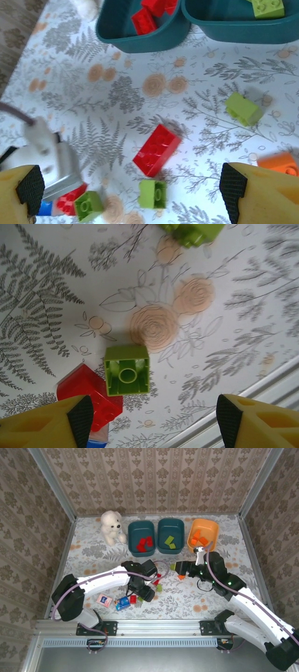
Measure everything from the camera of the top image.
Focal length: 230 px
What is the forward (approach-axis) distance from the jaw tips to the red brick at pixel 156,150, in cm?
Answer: 17.1cm.
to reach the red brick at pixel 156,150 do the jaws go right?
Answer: Yes.
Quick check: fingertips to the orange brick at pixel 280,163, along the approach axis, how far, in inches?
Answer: 3.8in.
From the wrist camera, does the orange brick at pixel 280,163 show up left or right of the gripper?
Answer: Right.
